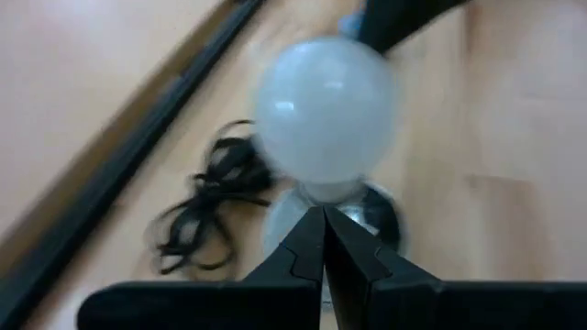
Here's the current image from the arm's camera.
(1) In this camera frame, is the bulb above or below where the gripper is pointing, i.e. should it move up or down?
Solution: Up
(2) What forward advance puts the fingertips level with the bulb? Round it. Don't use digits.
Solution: Two centimetres
